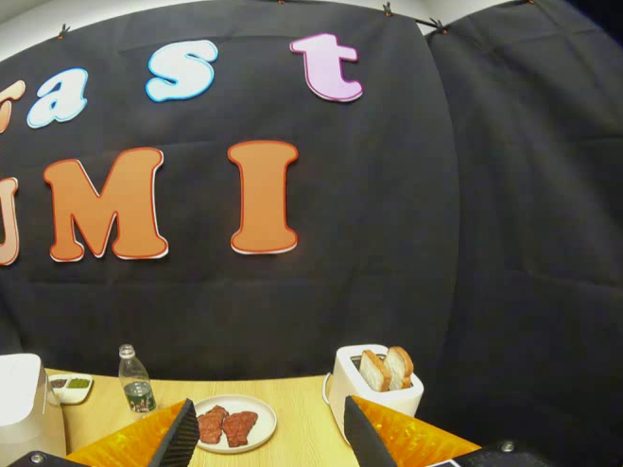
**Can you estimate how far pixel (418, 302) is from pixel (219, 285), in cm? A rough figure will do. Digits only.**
54

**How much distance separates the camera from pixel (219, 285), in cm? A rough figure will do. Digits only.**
68

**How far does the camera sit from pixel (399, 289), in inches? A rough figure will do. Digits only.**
31

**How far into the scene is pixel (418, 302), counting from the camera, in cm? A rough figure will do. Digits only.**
79

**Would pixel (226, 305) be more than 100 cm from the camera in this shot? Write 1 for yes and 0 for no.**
0

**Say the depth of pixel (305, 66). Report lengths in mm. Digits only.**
698

